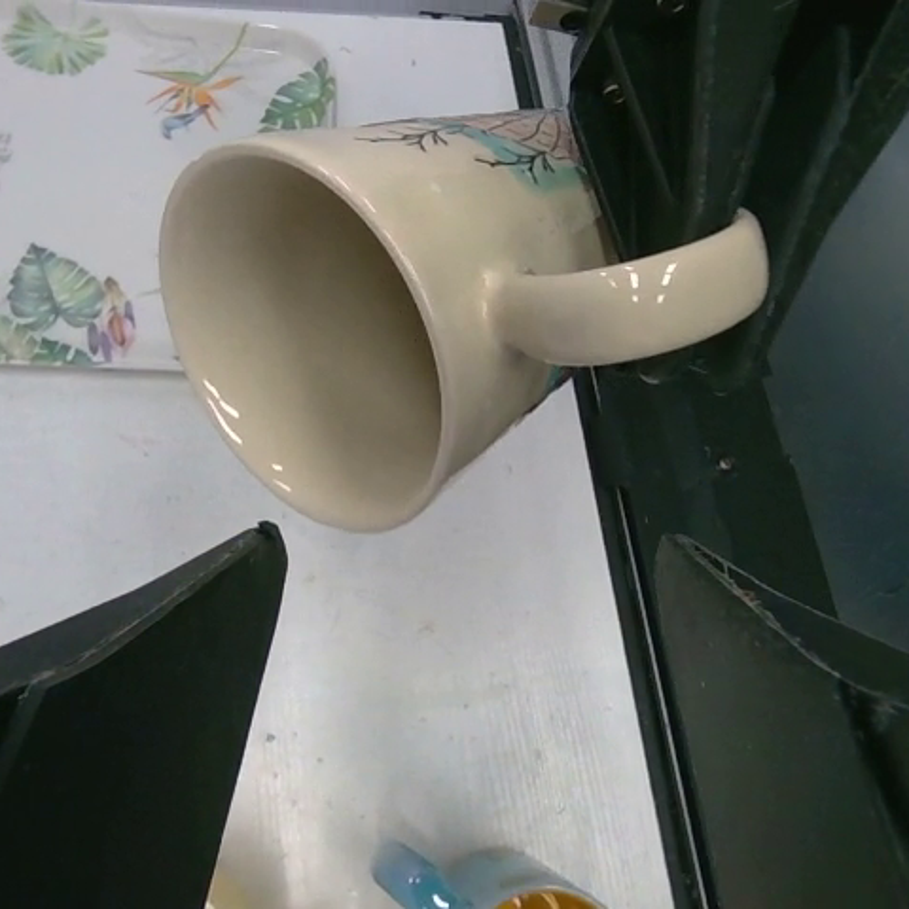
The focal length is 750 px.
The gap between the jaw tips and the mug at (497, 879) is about 25.4 centimetres.
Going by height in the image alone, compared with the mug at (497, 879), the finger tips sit higher.
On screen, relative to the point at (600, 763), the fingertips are higher.
